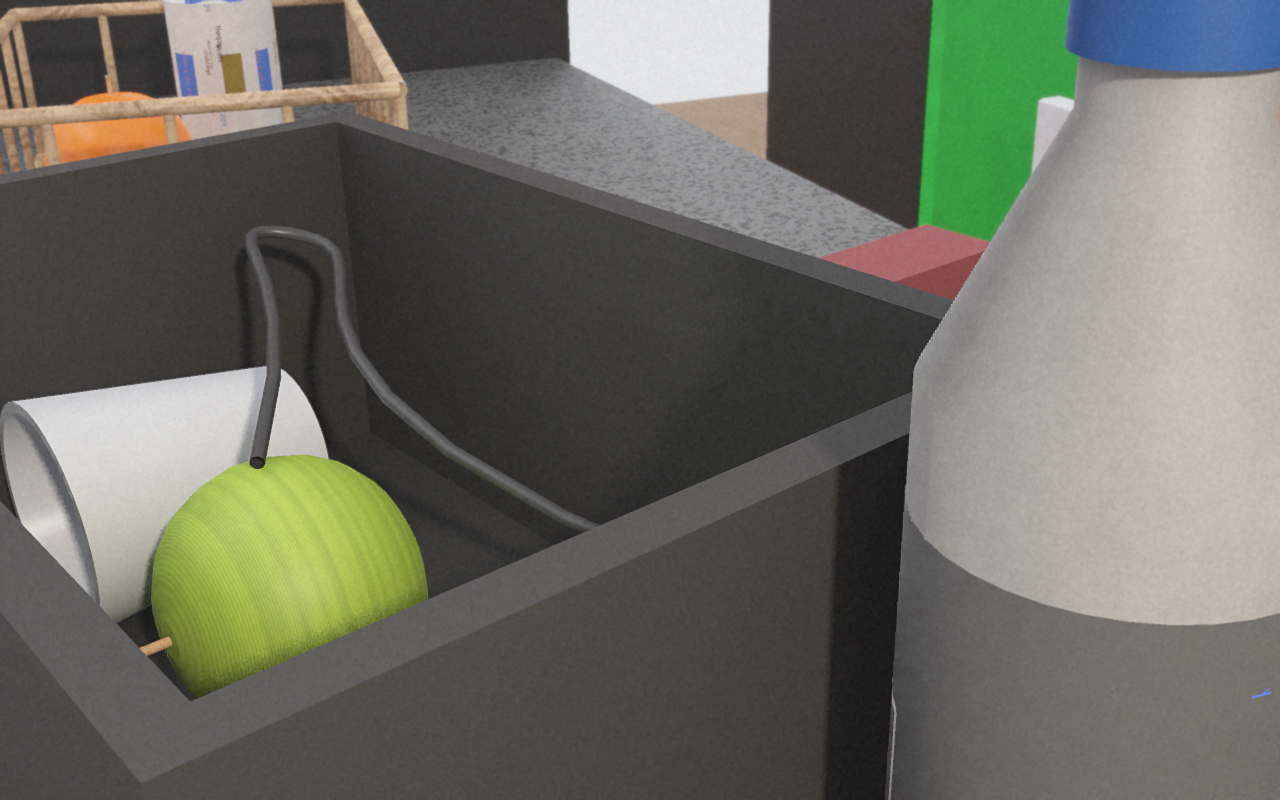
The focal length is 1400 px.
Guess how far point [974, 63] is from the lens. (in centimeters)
244.2 cm.

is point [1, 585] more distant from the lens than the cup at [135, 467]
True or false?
False

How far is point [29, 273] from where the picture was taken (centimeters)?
Point [29, 273] sits about 42.6 cm away.

